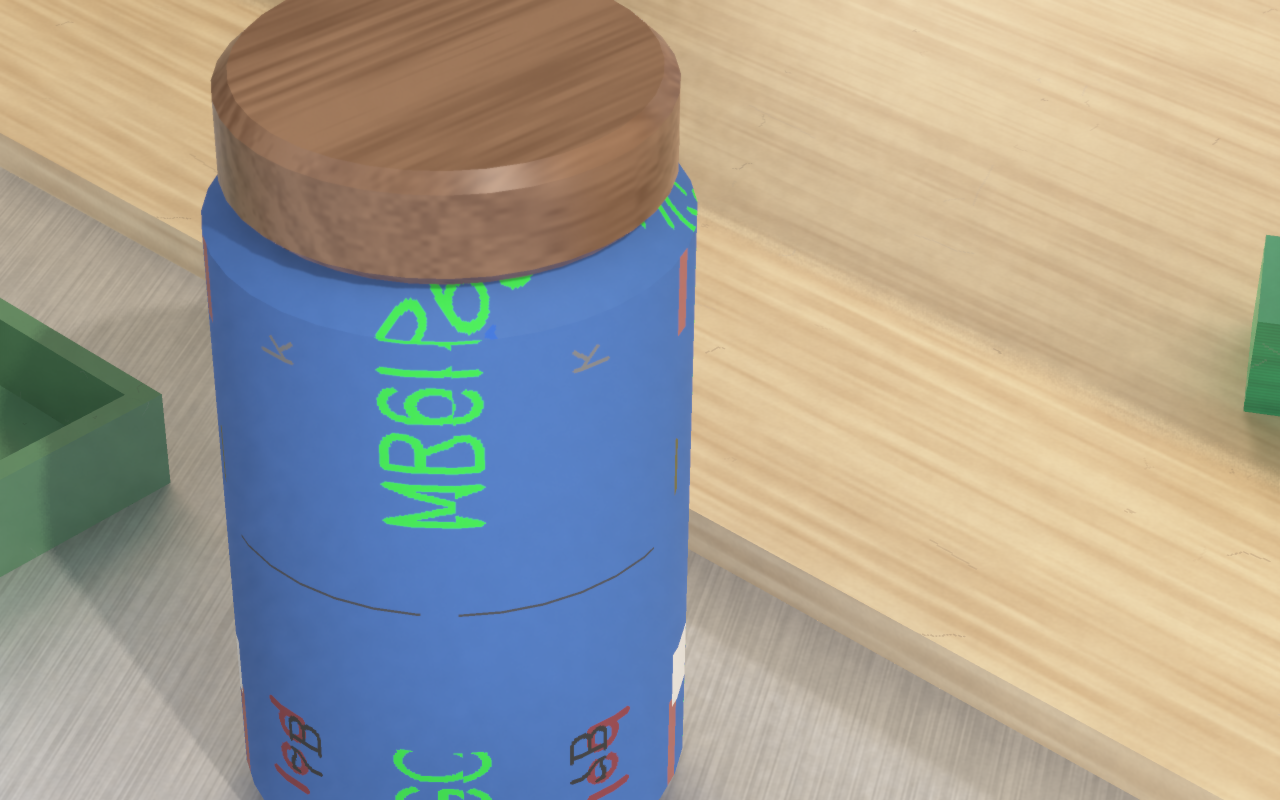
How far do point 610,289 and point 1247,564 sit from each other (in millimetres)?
141

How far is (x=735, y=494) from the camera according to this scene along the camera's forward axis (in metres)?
0.448

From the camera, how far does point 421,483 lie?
0.343m

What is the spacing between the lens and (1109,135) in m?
0.544

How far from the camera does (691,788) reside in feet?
1.326

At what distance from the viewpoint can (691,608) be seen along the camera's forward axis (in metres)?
0.437

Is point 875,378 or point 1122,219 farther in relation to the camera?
point 1122,219

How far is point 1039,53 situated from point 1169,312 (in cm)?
9.5

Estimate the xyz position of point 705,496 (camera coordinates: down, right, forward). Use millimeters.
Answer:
(15, 10, 448)

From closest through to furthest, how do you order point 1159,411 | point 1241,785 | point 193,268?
1. point 1241,785
2. point 1159,411
3. point 193,268

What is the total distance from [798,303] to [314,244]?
0.573 ft

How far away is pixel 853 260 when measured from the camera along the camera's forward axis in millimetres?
506

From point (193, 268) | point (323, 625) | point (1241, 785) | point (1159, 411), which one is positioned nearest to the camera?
point (323, 625)

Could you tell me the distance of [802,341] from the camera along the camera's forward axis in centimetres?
48.4

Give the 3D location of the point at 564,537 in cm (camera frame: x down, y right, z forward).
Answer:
(1.7, -0.9, 35.2)

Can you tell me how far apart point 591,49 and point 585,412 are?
0.145 ft

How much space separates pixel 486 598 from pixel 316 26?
7.3cm

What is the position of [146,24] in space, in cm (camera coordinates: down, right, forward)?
(-7.5, -9.8, 57.6)

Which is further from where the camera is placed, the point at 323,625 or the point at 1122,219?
the point at 1122,219

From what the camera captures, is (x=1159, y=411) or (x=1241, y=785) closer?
(x=1241, y=785)

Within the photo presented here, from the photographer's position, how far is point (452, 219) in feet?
1.068

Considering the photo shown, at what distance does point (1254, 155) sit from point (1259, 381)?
0.086m

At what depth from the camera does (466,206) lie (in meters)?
0.325
